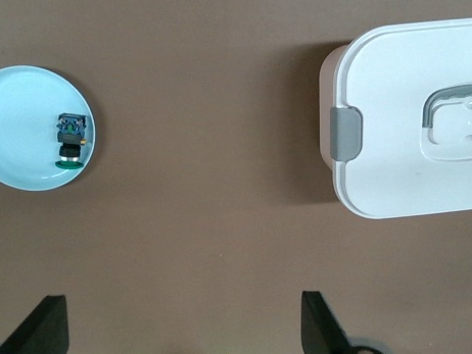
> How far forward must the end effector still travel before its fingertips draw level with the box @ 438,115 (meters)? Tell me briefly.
About 0.310 metres along the axis.
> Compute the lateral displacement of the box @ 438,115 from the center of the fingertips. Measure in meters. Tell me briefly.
It's 0.279 metres to the right.
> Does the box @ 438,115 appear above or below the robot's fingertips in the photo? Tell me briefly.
The box @ 438,115 appears above the robot's fingertips in the photo.
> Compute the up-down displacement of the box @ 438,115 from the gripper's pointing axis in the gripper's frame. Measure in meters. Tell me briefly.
Move 0.076 metres up.
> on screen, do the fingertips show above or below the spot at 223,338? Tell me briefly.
In the frame, the fingertips are above the spot at 223,338.
